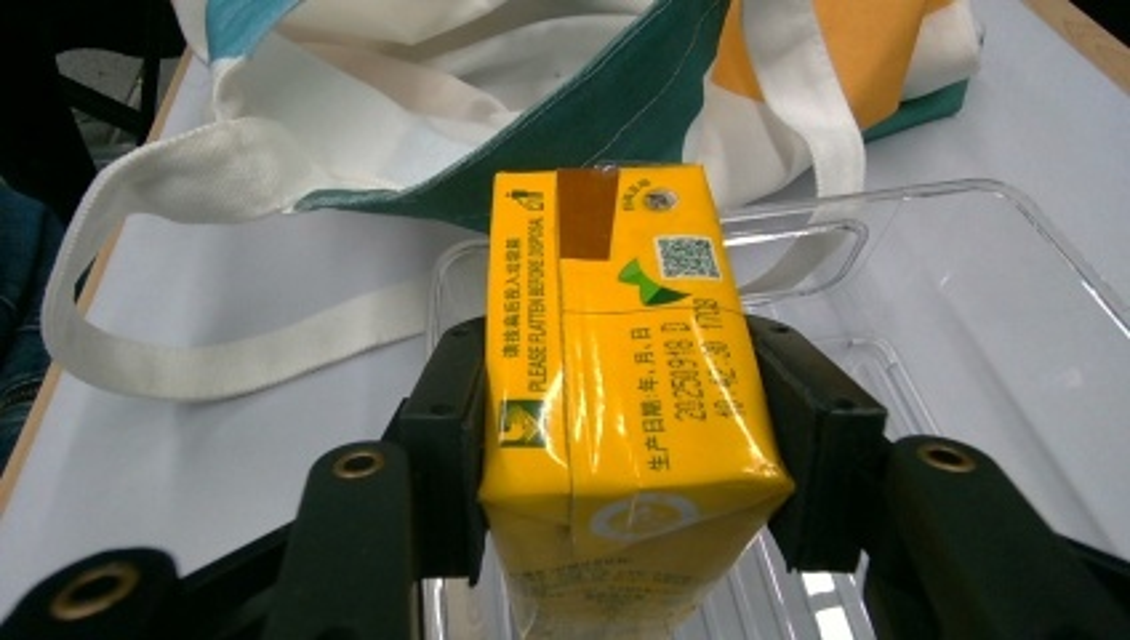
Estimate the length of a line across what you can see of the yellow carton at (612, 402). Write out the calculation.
Actual size: about 3.8 cm
Endpoints: (488, 407), (763, 398)
Size in pixels = sqrt((763 - 488)^2 + (407 - 398)^2) = 275 px
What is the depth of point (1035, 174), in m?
0.273
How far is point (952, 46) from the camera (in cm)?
25.4
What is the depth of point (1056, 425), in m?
0.200
